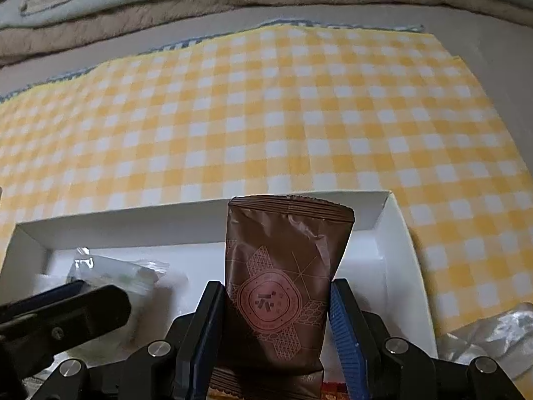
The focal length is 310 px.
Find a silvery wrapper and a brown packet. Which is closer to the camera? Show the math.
Silvery wrapper: pixel (518, 336), depth ~ 16.2 cm
Brown packet: pixel (285, 243), depth ~ 11.5 cm
Depths: 11.5 < 16.2
Closer: brown packet
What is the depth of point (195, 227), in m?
0.233
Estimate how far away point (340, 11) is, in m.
0.509
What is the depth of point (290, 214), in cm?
11.7
